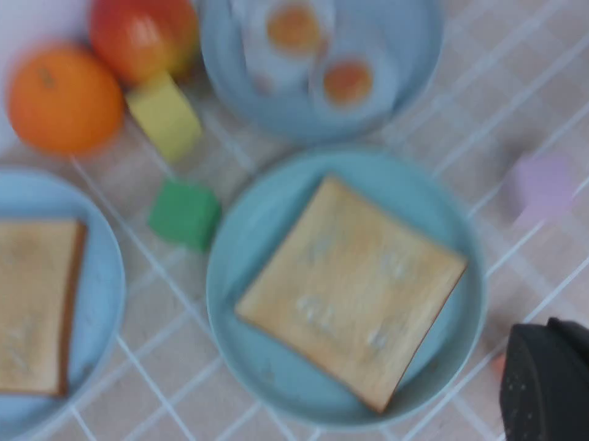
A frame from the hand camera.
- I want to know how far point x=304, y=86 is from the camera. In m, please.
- 0.44 m
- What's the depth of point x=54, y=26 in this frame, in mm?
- 410 mm
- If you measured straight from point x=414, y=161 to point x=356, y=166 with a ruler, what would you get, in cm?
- 5 cm
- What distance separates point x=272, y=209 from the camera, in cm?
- 41 cm
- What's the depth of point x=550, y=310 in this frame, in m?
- 0.37 m
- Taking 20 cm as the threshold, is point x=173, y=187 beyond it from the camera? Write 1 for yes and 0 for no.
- 1
